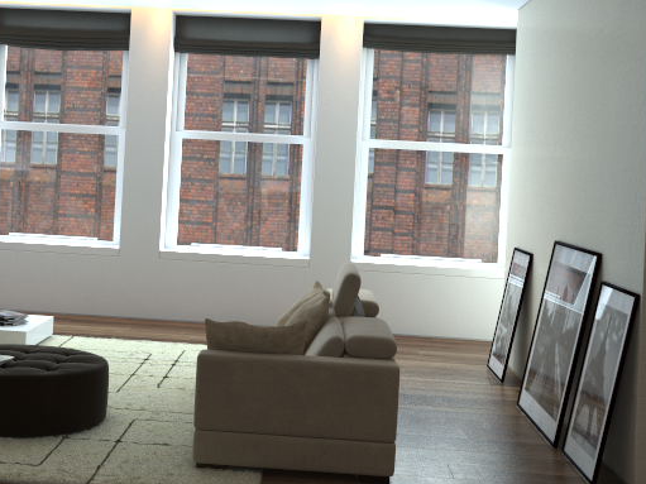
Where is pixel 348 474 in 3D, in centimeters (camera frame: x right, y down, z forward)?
(12, 117, 579)

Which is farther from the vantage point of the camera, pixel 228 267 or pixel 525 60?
pixel 228 267

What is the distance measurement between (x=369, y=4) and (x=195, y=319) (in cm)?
344

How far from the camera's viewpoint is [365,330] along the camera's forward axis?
19.6 feet

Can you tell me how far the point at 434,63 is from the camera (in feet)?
36.3

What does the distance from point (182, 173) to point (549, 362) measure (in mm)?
4958

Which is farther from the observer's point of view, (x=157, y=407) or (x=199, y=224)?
(x=199, y=224)

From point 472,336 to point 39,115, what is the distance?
15.6 feet

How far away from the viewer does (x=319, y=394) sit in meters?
5.59

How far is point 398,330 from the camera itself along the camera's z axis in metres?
10.8

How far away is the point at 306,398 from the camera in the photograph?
5592 millimetres

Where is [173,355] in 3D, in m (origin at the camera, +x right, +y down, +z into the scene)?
(-1.17, 0.89, 8.79)

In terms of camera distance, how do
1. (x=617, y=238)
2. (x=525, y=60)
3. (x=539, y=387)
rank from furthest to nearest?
(x=525, y=60) → (x=539, y=387) → (x=617, y=238)

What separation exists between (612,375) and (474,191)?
527cm

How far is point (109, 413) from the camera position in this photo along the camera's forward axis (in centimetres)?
666

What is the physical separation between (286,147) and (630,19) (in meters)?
5.28

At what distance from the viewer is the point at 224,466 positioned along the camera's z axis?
5.64 metres

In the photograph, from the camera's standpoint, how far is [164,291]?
1080 cm

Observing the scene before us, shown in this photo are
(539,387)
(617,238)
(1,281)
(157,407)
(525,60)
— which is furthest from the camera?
(1,281)

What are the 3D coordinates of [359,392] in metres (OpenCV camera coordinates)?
(0.17, 0.73, 5.59)

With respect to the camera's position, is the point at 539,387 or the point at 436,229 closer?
the point at 539,387

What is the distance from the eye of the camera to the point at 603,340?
6252 millimetres

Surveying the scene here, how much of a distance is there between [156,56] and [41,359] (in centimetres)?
490
